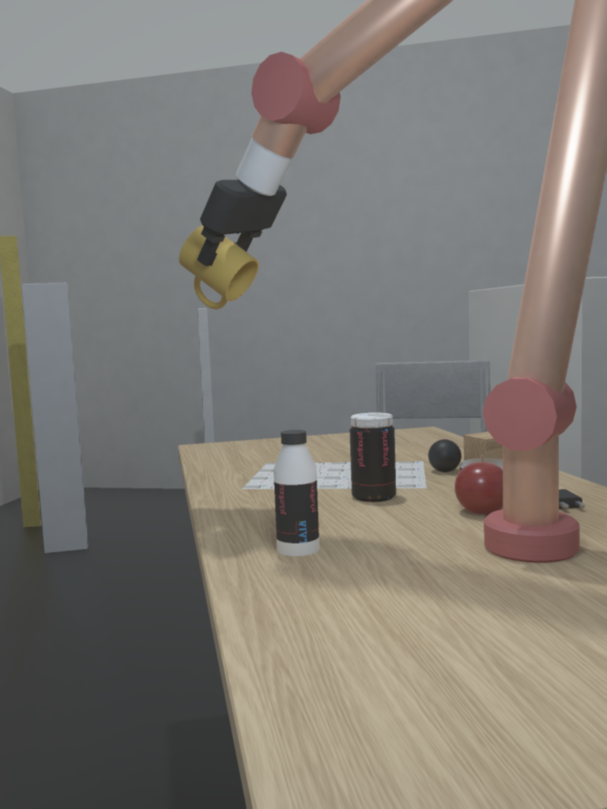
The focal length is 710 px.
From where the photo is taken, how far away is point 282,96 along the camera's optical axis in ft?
2.805

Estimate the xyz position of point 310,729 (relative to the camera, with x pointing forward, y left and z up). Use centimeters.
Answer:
(46.4, -0.4, -21.4)

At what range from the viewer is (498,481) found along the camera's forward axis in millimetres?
923

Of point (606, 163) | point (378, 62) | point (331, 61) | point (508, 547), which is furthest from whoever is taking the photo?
point (378, 62)

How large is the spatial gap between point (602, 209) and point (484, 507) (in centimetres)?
334.7

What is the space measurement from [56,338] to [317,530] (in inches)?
104.06

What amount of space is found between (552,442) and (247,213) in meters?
0.488

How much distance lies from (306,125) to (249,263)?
21.3cm

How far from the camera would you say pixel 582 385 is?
2200 millimetres

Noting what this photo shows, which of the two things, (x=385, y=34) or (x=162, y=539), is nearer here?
(x=385, y=34)

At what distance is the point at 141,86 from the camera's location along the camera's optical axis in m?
4.210

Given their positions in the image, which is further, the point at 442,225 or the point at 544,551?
the point at 442,225

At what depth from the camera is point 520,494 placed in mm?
773

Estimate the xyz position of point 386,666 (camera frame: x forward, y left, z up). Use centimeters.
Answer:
(54.5, -6.4, -20.2)

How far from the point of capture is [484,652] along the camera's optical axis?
0.562 meters

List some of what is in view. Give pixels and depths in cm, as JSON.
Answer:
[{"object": "mug", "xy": [219, 269], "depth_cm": 97.3}, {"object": "jar", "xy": [372, 457], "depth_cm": 102.3}]

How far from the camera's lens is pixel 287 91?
0.850 metres

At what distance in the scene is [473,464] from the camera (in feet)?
3.110
